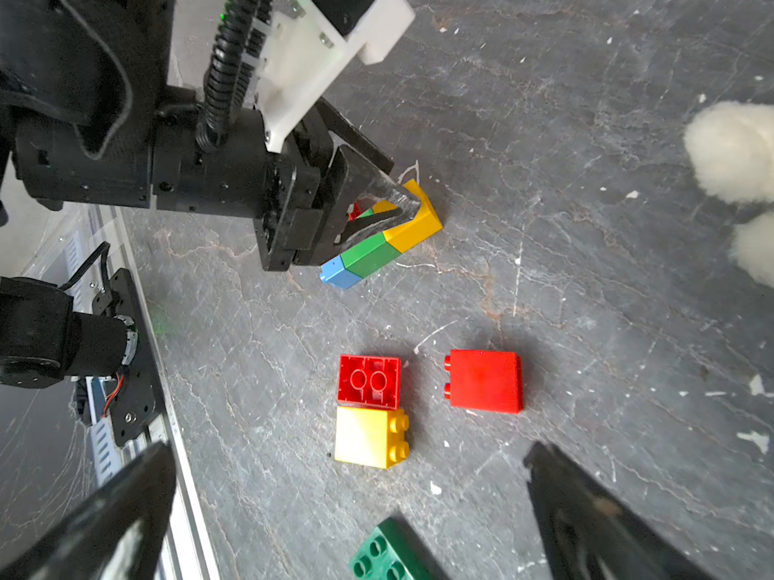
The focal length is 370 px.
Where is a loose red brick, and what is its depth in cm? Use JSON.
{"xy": [484, 381], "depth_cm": 22.0}
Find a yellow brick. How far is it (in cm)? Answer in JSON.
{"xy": [367, 436], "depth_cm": 24.4}
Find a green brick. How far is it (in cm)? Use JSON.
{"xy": [383, 553], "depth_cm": 23.0}
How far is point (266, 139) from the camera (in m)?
0.181
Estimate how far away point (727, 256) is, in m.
0.206
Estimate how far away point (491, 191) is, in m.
0.281
